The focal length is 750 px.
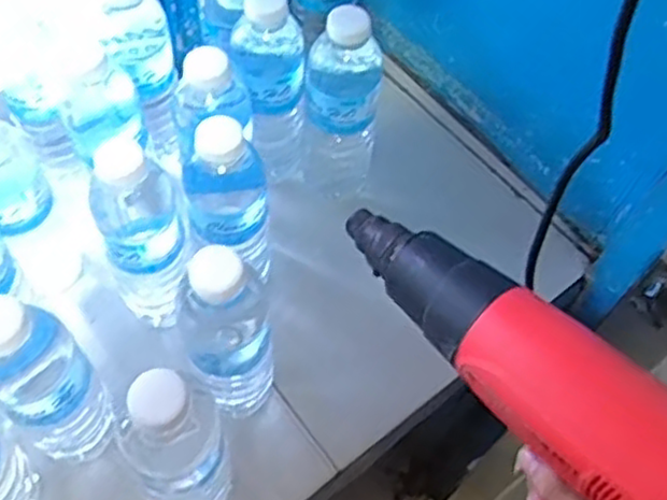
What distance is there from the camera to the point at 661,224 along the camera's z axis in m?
0.574

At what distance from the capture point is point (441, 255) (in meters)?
0.490

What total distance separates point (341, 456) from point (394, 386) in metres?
0.075

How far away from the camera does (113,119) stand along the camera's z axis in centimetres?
56.4

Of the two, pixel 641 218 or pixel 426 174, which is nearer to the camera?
pixel 641 218

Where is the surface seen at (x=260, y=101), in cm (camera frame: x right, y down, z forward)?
(-5.8, -11.9, 59.5)

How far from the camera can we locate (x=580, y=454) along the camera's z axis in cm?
40.1

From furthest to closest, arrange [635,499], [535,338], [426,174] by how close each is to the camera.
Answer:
[426,174] → [535,338] → [635,499]

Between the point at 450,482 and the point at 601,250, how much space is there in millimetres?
836

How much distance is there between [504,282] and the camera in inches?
18.77

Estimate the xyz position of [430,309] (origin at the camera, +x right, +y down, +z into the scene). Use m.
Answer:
(0.060, 0.036, 0.471)

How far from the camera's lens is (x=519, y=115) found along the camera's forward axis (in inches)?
27.46

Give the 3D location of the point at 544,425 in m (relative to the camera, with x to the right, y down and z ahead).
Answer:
(0.112, 0.092, 0.414)

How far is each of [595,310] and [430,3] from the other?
0.318 meters

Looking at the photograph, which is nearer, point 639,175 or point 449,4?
point 639,175

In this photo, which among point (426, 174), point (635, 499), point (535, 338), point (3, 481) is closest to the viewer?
point (635, 499)

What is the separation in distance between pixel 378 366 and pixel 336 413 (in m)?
0.056

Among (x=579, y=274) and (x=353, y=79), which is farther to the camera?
(x=579, y=274)

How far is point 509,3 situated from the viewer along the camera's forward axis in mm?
629

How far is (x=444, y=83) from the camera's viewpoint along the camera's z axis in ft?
2.473

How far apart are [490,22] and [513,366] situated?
1.166 ft

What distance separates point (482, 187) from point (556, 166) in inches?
2.79

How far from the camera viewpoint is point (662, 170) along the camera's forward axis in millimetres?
565
